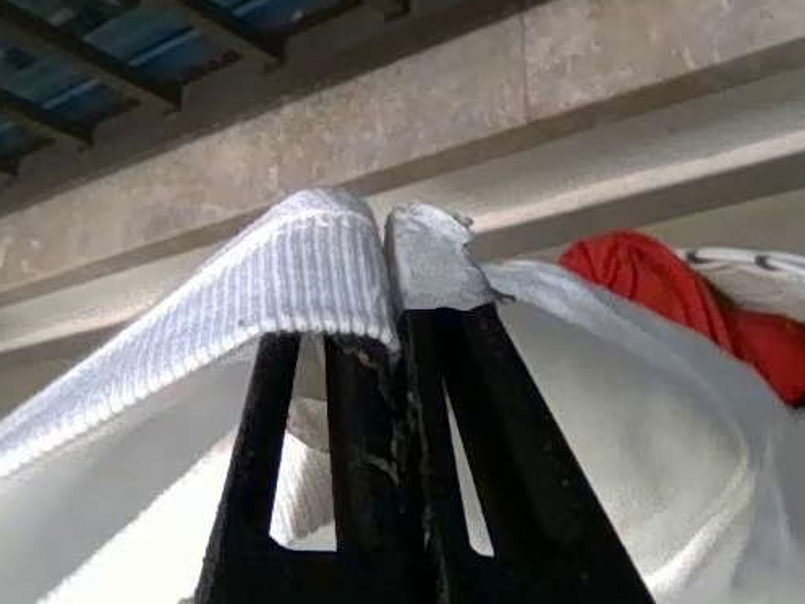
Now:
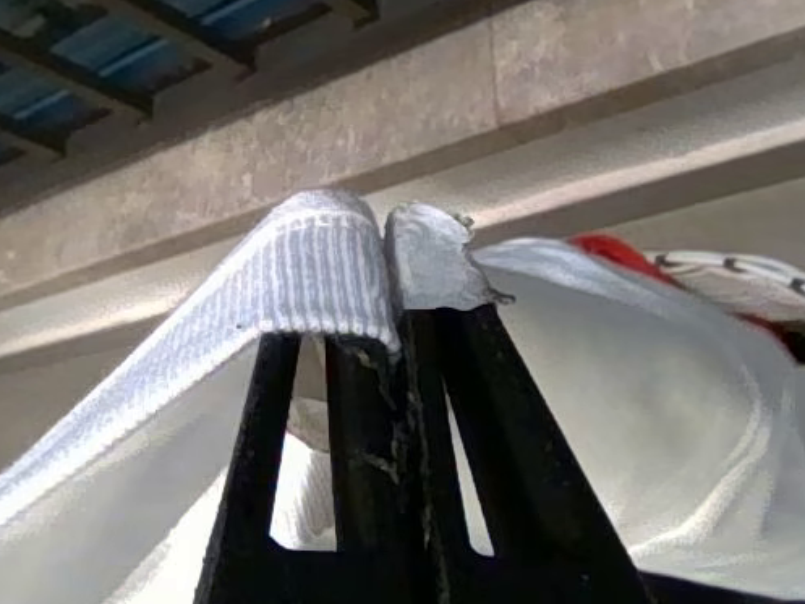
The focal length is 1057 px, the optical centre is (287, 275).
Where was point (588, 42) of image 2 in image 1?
[620, 39]
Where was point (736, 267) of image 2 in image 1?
[768, 265]
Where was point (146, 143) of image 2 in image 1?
[173, 134]
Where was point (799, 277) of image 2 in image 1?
out of view
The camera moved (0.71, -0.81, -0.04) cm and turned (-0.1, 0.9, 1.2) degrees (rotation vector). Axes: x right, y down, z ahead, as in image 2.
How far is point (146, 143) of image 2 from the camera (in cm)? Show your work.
In image 1: (173, 134)
Lens distortion: small
Without the rotation = (173, 134) rotated by (0.1, -0.9, -1.2) degrees = (153, 134)
Disparity in y = 134 − 143 = -9 px, too small to triangulate
Estimated depth ≈ 103.8 cm
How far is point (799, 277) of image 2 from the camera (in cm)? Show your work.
In image 1: out of view, so can't triangulate
Estimated depth ≈ 55.8 cm
